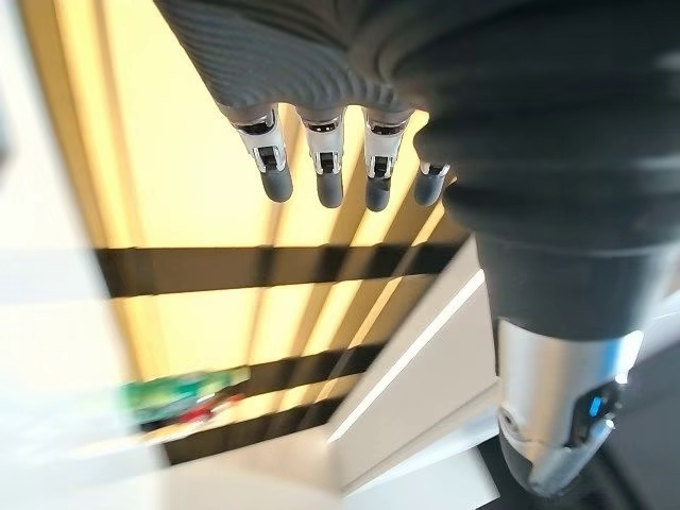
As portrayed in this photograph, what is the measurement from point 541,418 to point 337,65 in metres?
0.101

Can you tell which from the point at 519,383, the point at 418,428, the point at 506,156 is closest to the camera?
the point at 506,156

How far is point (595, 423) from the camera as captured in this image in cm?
8.1

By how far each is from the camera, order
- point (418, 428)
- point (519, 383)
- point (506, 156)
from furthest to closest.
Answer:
point (418, 428), point (519, 383), point (506, 156)

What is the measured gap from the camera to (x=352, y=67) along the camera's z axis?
79 millimetres

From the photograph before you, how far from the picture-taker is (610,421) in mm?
81

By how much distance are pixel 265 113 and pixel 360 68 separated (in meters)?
0.048

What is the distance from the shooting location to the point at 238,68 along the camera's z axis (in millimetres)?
84

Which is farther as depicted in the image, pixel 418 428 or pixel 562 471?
pixel 418 428

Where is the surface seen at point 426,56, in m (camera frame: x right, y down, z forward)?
(0.014, -0.037, 0.057)

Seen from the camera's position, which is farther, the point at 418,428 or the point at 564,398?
the point at 418,428

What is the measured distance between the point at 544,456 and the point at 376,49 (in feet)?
0.353

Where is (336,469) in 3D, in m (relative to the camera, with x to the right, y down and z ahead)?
(-0.049, 0.899, 1.523)

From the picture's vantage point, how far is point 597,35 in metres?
0.045

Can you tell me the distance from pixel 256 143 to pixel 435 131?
89 millimetres

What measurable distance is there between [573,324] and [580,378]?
1.6cm

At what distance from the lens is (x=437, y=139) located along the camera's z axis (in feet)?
0.218

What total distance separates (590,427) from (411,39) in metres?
0.095

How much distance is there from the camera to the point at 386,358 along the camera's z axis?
1.192 m

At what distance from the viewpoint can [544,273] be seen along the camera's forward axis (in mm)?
65

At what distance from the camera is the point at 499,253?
6.9cm

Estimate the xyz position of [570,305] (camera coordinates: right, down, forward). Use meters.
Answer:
(0.043, 0.006, 0.065)

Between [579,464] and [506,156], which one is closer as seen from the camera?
[506,156]
